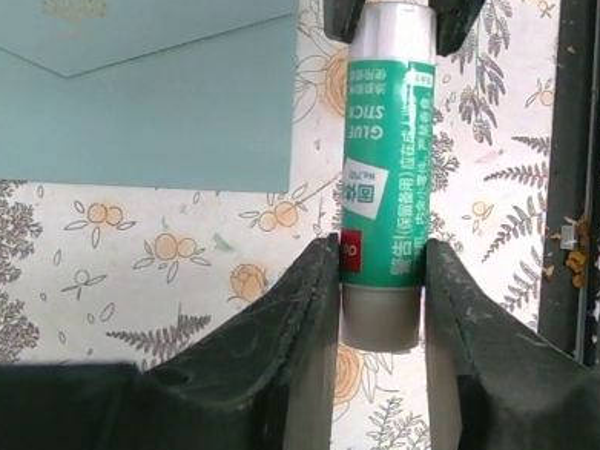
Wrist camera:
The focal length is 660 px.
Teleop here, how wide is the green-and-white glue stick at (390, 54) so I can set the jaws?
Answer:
Approximately 18 millimetres.
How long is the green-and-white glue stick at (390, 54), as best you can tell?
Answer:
About 72 millimetres.
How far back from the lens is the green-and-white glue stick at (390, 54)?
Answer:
Somewhere near 133 millimetres.
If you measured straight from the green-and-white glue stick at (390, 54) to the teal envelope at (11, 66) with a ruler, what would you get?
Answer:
Roughly 262 millimetres in a straight line.
